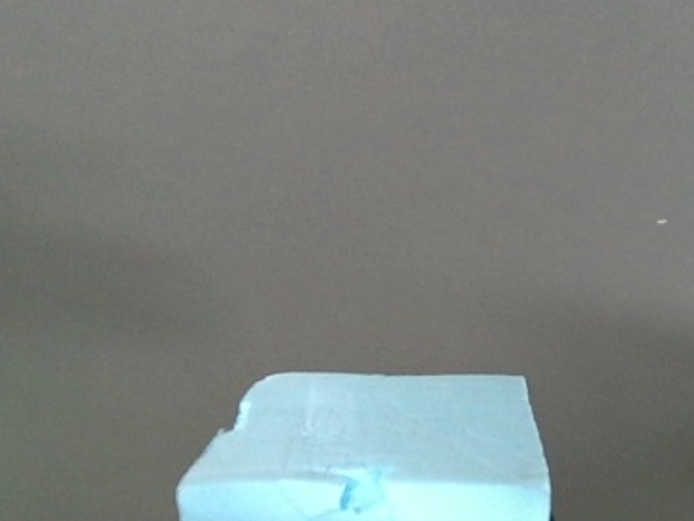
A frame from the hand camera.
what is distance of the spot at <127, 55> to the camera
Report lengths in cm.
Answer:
~48.0 centimeters
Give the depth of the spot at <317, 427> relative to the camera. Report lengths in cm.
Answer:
~13.2 centimeters
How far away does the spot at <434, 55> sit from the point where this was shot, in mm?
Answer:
~451 millimeters
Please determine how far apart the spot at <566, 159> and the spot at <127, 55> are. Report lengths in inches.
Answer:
~11.2 inches
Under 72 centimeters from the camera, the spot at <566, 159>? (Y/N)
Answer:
Y
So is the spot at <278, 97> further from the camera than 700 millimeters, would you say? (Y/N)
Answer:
N
